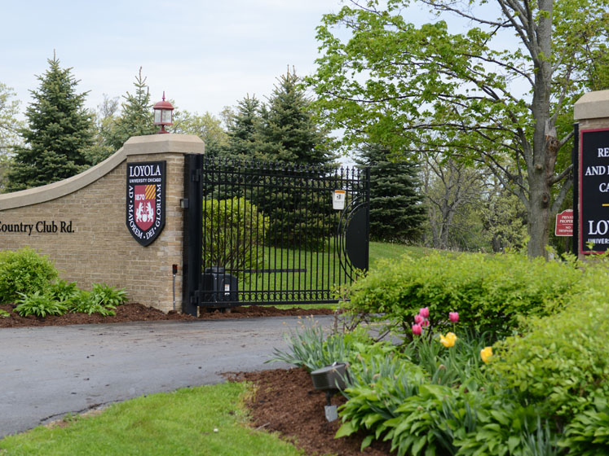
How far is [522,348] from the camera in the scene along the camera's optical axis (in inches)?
156

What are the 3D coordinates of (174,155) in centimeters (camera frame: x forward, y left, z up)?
(1191, 224, 126)

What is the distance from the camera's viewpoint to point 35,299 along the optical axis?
11118 mm

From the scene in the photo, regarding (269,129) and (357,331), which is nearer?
(357,331)

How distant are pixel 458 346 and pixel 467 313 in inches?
13.0

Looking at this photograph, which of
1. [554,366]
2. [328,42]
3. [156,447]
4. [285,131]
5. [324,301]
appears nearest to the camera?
[554,366]

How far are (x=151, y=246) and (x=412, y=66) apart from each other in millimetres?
7906

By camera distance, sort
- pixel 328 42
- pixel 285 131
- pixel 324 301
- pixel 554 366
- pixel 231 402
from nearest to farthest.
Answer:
pixel 554 366
pixel 231 402
pixel 324 301
pixel 328 42
pixel 285 131

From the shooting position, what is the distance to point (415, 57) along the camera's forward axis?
51.8 ft

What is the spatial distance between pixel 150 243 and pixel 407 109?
7.52 m

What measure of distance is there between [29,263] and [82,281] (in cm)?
133

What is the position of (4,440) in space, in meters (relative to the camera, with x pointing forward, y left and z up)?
(4.87, 2.09, -1.48)

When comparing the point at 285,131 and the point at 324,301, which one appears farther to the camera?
the point at 285,131

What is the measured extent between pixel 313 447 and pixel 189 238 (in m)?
7.57

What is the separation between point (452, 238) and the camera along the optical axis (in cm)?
4368

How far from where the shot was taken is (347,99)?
679 inches

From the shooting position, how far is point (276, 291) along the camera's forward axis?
12.2 meters

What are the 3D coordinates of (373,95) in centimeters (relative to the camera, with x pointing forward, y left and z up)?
(1678, -171, 326)

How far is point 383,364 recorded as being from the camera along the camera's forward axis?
499cm

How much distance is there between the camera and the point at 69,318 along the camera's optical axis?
11.0 m

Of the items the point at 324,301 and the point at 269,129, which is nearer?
the point at 324,301

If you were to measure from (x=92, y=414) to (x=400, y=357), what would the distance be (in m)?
2.57

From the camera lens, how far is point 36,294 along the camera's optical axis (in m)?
11.3
